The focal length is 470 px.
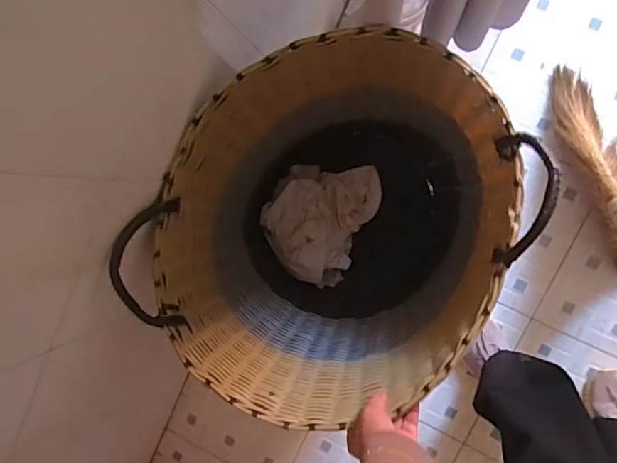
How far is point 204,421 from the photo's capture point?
3.612 ft

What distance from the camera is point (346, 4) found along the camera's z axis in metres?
0.855

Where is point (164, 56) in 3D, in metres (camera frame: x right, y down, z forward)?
(-0.199, -0.242, 0.653)

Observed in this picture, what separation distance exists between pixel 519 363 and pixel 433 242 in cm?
27.4

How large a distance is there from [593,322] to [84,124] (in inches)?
37.66

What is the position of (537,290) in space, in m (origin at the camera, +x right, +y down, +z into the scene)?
(0.456, 0.117, 0.944)

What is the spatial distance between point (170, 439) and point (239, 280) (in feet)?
1.783

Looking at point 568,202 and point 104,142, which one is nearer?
point 104,142

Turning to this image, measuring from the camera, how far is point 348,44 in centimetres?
54.5

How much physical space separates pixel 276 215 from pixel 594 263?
62.2 centimetres

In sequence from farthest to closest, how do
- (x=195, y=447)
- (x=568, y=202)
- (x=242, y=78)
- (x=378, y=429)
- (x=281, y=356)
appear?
(x=195, y=447), (x=568, y=202), (x=281, y=356), (x=242, y=78), (x=378, y=429)

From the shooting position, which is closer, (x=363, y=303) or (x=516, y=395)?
(x=516, y=395)

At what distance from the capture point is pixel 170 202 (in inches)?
22.88

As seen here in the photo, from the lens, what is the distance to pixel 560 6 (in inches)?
34.67

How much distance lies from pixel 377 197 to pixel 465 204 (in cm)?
21.2

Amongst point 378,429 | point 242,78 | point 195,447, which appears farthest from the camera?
point 195,447

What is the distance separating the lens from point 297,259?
35.58 inches

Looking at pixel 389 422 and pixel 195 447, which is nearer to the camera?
pixel 389 422

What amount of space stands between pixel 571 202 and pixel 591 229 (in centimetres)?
6.4

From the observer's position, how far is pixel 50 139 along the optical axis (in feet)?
1.565

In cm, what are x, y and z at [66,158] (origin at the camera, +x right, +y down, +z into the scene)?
(-25.1, -7.5, 49.0)

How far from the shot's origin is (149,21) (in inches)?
25.11

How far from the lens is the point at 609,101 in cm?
88.9
